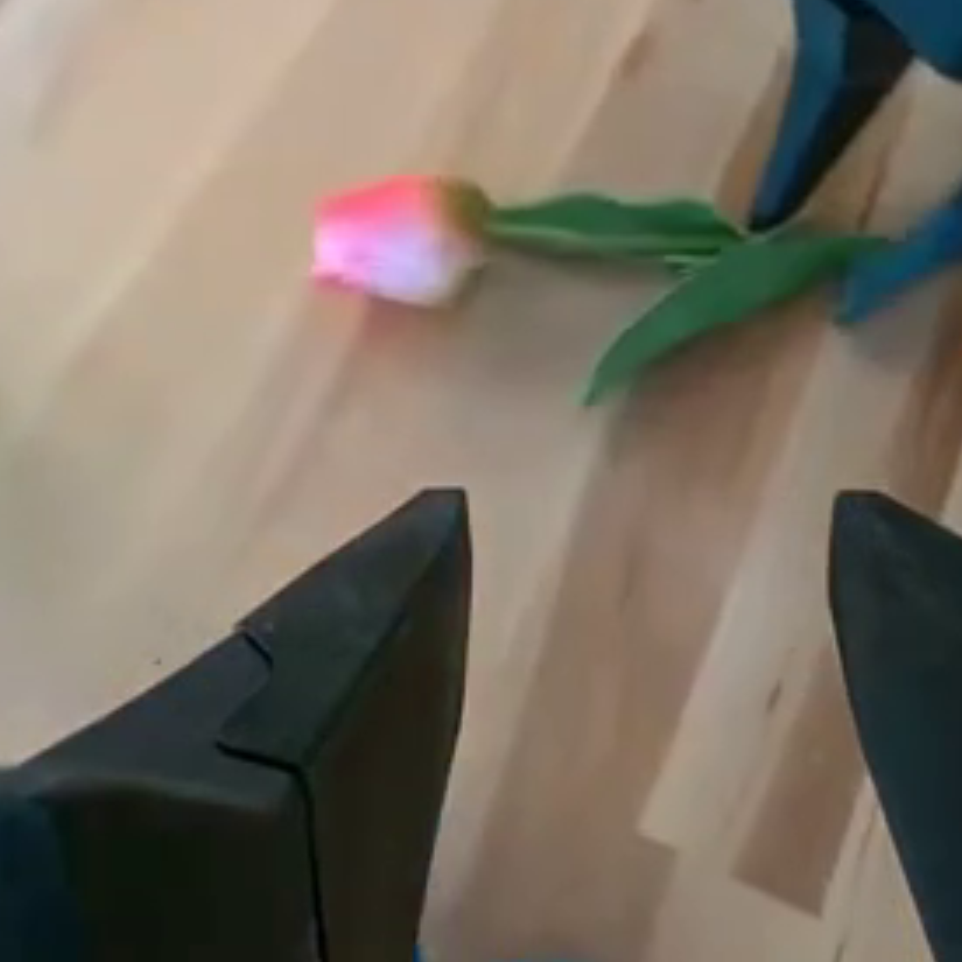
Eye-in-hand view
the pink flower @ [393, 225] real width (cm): 3.1
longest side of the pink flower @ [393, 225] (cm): 4.3
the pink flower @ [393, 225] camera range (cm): 28.6
